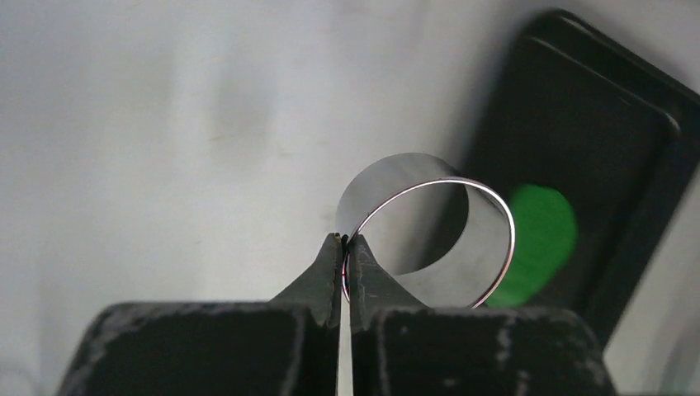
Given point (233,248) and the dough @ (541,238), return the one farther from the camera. The dough @ (541,238).
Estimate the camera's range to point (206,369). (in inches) About 1.2 in.
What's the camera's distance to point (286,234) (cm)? About 26.3 cm.
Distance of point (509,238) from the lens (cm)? About 14.8 cm.
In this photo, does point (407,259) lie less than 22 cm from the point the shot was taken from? No.
